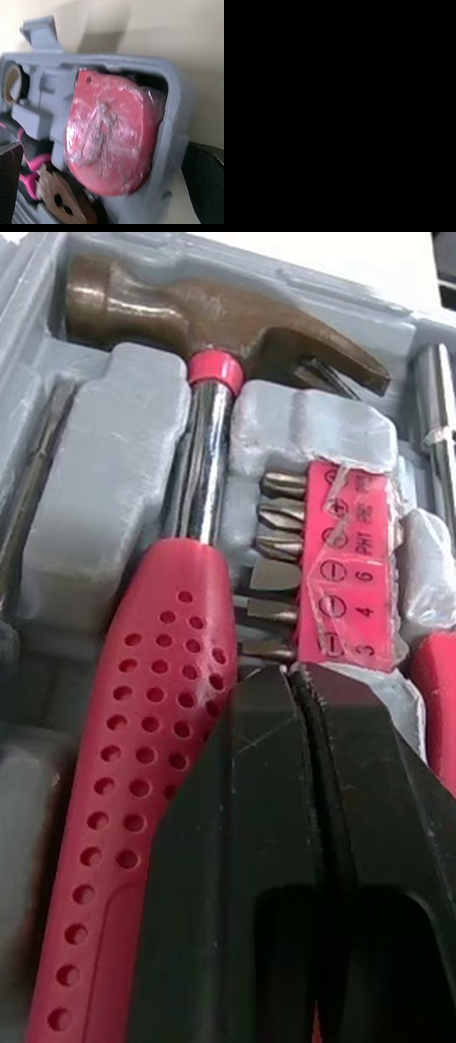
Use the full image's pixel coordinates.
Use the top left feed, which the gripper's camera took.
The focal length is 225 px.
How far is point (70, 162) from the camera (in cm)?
11.6
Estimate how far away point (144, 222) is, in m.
0.087
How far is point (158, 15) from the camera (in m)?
0.110
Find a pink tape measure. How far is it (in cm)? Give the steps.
Location: (110, 136)
Edge pixels: (98, 194), (124, 77)
Apparent size = √((124 - 98)² + (194 - 77)²) = 120 px
Real size ≈ 5.2 cm
Distance = focal length × real size / apparent size = 225 × 5.2 / 120 = 9.8 cm
